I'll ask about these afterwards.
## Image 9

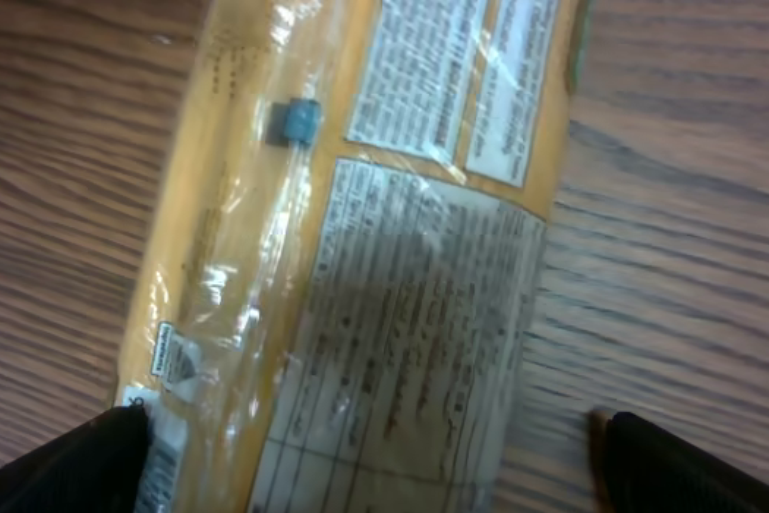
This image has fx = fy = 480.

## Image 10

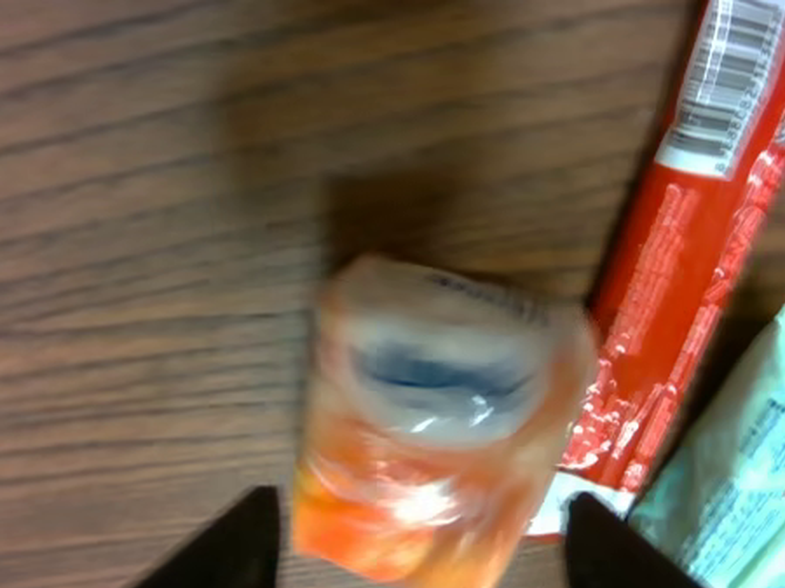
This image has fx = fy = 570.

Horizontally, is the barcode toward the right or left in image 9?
left

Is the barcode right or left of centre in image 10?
right

